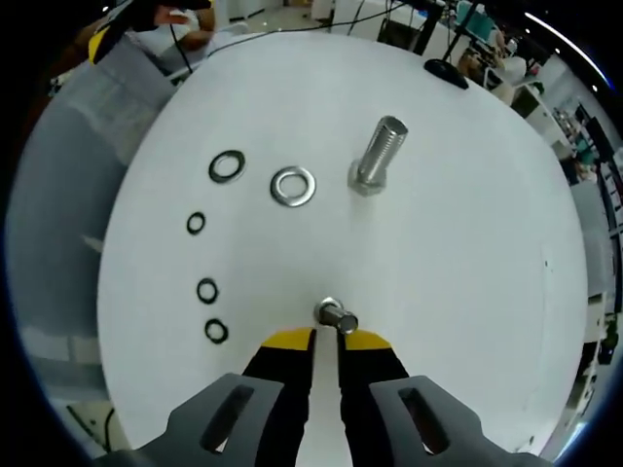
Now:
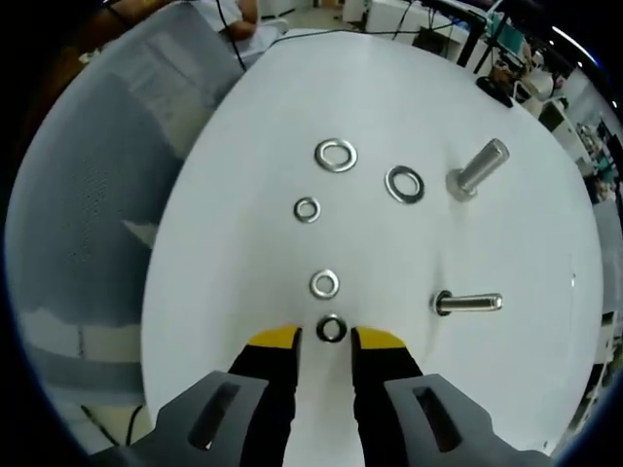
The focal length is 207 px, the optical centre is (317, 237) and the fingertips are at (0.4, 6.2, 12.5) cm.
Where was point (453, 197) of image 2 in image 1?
[355, 192]
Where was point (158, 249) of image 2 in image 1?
[105, 262]
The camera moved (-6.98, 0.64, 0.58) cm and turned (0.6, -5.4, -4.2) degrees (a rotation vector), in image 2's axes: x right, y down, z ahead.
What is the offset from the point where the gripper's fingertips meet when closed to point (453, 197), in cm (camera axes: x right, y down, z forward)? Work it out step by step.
Same point in image 1: (355, 192)
Lens distortion: too large to triangulate
Depth by eye ≈ 15.3 cm
Right of the camera ≈ 12.0 cm
Down from the camera ≈ -3.6 cm
From the fingertips = (right, down, depth) - fingertips = (12.0, -3.6, 15.3) - (0.4, 6.2, 12.5) = (11.6, -9.8, 2.8) cm
Is that point where the fingertips would close? no
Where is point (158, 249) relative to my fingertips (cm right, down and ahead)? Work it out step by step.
Same point in image 1: (105, 262)
Lens distortion: too large to triangulate
Depth by eye ≈ 13.6 cm
Right of the camera ≈ -13.5 cm
Down from the camera ≈ 1.0 cm
From the fingertips = (right, down, depth) - fingertips = (-13.5, 1.0, 13.6) - (0.4, 6.2, 12.5) = (-13.9, -5.2, 1.1) cm
Is that point where the fingertips would close? no
